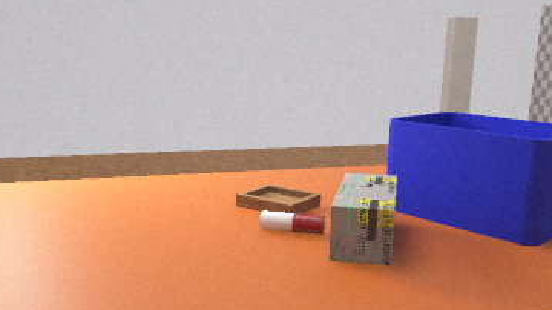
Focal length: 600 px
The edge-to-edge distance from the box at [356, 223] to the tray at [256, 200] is 0.046 meters.
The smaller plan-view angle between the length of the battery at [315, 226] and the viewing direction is 75 degrees.
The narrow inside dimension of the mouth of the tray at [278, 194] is 0.049 meters.
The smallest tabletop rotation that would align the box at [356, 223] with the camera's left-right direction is 78 degrees.
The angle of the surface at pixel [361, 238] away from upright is 0 degrees.
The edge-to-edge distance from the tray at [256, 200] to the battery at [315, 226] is 0.035 meters.
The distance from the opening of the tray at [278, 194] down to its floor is 0.008 meters.
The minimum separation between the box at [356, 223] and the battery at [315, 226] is 0.013 meters.
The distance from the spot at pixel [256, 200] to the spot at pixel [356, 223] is 0.187 meters.
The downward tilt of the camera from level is 11 degrees.
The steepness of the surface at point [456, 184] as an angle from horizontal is 90 degrees.
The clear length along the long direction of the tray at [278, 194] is 0.064 meters.
